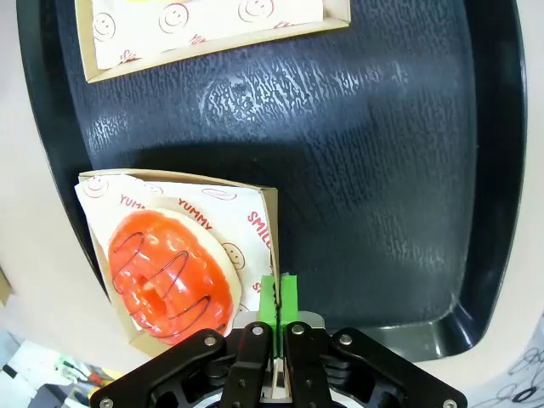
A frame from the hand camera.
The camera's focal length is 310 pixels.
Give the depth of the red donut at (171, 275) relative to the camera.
The depth is 135 mm.

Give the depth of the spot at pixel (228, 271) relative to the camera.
The depth is 144 mm.

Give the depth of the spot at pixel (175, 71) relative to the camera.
The depth is 155 mm.

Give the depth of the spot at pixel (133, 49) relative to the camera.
The depth is 132 mm.

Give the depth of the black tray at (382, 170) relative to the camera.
The depth is 160 mm.

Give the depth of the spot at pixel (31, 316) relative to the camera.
The depth is 342 mm.

